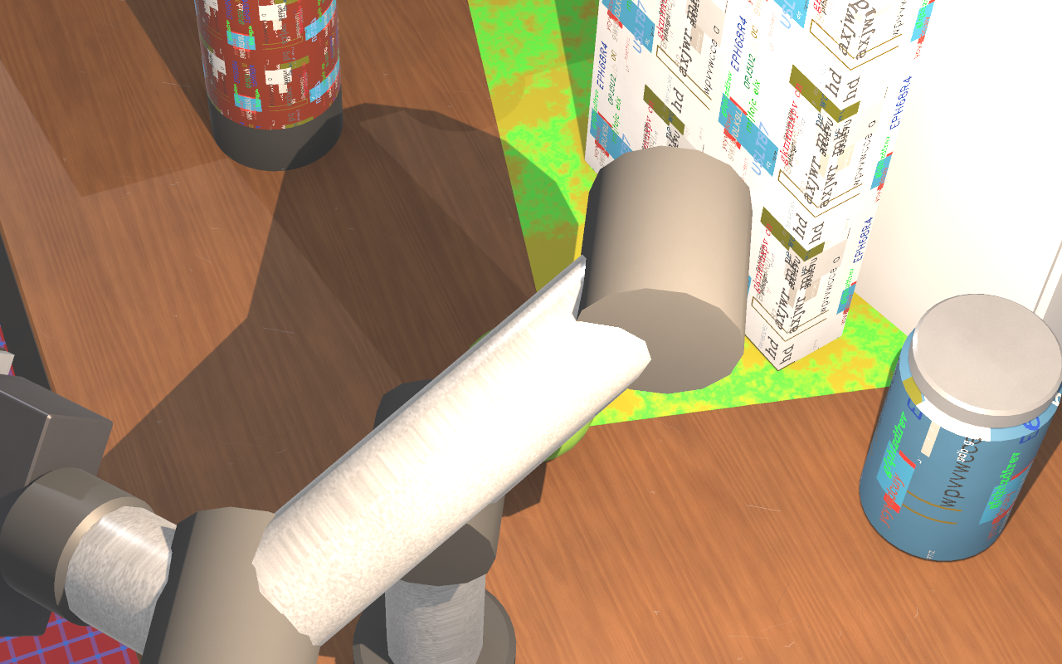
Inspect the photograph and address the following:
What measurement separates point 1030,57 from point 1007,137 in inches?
2.29

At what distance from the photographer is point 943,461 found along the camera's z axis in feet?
3.417

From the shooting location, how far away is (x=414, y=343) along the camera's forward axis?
47.31 inches

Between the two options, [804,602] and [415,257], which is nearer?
[804,602]

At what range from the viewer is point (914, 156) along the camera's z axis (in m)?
1.121

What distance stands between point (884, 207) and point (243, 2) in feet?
1.320

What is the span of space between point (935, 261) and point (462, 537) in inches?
16.15

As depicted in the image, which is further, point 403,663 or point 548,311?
point 403,663

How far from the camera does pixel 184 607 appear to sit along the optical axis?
73.4 centimetres

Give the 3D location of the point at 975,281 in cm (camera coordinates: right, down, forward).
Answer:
(26.0, -2.9, 113.9)

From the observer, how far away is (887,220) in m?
1.173

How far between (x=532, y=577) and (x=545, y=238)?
0.249m

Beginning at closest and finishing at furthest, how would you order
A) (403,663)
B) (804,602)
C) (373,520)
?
1. (373,520)
2. (403,663)
3. (804,602)

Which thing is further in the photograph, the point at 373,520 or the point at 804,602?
the point at 804,602

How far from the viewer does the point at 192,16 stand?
4.479ft

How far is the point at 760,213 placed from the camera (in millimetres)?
1131

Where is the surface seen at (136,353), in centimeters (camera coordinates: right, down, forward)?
(-24.1, 1.3, 118.9)

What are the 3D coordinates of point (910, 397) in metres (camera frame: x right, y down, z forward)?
(0.201, 0.035, 1.032)

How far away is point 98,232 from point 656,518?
405 millimetres

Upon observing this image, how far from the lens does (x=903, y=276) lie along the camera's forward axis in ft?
3.907

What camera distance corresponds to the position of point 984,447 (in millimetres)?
1023

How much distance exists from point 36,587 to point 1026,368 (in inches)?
20.60

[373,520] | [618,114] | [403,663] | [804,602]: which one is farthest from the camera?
[618,114]
